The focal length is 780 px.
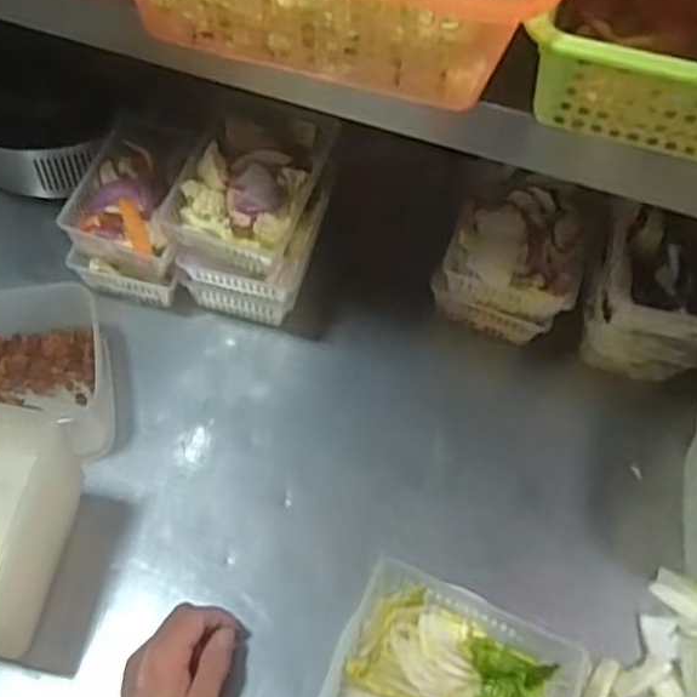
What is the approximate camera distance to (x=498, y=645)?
58.7 cm

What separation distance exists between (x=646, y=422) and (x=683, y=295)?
0.572ft

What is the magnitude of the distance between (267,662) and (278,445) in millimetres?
190

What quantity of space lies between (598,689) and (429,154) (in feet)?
1.682

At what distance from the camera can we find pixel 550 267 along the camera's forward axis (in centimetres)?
73.2

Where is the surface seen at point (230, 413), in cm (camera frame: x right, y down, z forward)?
(-11.4, 6.3, 72.4)

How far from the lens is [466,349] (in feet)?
2.693

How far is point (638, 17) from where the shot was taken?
1.650 ft

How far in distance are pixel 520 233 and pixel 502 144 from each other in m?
0.204

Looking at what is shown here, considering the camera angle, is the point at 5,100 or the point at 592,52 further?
the point at 5,100

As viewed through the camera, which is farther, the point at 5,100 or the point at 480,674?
the point at 5,100

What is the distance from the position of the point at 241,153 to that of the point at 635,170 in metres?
0.415

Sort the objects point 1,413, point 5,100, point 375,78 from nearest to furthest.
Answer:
point 375,78
point 1,413
point 5,100

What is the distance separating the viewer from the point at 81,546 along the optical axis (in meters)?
0.637

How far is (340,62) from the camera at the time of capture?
47.0 cm

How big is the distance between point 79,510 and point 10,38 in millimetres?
517

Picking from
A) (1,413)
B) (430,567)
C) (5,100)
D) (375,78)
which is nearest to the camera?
(375,78)

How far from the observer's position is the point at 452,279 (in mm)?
749

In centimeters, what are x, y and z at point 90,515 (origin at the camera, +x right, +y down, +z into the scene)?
(-22.8, 14.8, 65.2)

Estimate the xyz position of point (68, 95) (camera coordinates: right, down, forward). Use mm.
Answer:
(-315, -283, 840)

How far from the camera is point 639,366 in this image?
2.529 feet

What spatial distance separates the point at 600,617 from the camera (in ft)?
2.203

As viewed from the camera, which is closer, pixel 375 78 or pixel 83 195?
pixel 375 78
